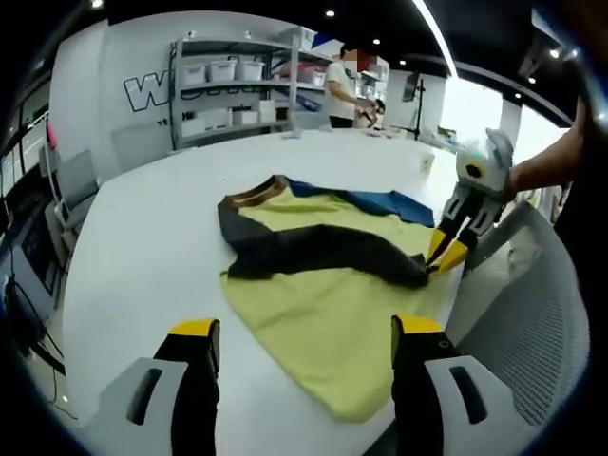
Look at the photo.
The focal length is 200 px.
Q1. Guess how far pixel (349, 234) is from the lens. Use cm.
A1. 28.2 cm

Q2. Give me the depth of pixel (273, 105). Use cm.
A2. 228.6 cm

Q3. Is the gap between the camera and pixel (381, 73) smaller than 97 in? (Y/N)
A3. N

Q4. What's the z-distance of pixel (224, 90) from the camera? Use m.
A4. 2.146 m

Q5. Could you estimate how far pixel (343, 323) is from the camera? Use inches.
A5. 8.0 in

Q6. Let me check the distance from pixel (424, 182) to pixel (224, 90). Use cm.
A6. 278.6 cm

